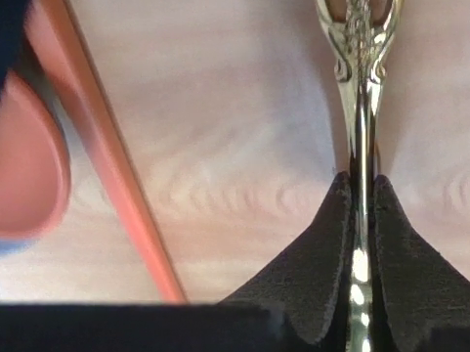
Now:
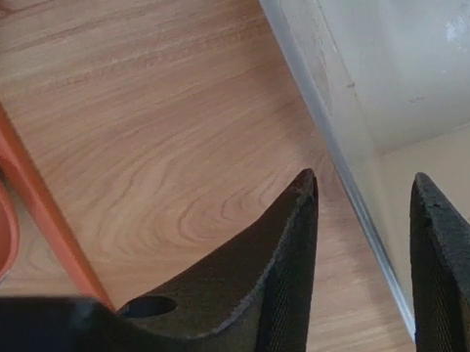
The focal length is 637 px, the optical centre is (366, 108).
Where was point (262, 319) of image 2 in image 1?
on the gripper
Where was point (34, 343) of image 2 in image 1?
on the gripper
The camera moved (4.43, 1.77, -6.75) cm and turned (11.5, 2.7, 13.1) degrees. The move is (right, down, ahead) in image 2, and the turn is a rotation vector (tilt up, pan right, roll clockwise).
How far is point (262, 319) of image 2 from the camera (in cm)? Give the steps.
In image 1: it moves with the camera, so can't triangulate
Estimated depth ≈ 7.0 cm
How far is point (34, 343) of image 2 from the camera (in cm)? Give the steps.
In image 1: it moves with the camera, so can't triangulate
Estimated depth ≈ 3.2 cm
